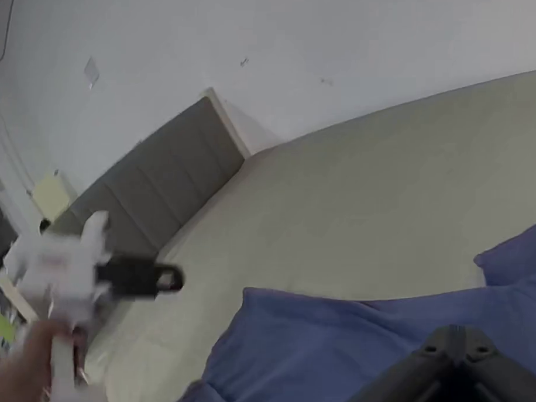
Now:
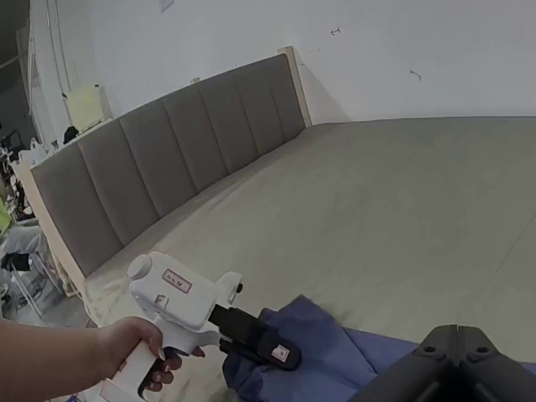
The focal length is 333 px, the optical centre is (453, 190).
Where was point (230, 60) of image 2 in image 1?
[162, 115]
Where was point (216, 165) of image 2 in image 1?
[168, 222]
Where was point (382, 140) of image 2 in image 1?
[307, 155]
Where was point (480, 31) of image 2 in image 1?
[374, 22]
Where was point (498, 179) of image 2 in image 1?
[404, 168]
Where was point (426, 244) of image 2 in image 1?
[332, 254]
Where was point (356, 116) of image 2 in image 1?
[286, 136]
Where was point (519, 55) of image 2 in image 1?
[418, 34]
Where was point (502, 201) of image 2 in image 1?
[404, 192]
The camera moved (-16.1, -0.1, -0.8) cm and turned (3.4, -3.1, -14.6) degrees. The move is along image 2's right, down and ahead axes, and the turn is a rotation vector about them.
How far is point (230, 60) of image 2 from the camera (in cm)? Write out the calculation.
Match in image 1: (162, 115)
Lens distortion: too large to triangulate
Depth by eye ≈ 145.1 cm
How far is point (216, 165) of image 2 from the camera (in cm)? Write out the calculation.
Match in image 1: (168, 222)
Lens distortion: too large to triangulate
Depth by eye ≈ 100.1 cm
